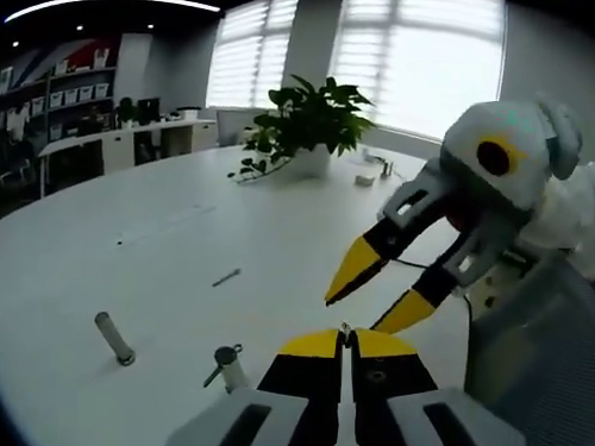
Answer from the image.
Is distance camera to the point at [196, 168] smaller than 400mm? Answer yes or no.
no
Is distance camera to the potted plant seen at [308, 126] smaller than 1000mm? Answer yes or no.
yes
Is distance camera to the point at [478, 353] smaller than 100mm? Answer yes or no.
no
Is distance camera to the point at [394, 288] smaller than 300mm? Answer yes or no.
no
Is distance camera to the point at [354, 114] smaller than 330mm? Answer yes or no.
no
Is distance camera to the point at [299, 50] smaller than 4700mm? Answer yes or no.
yes
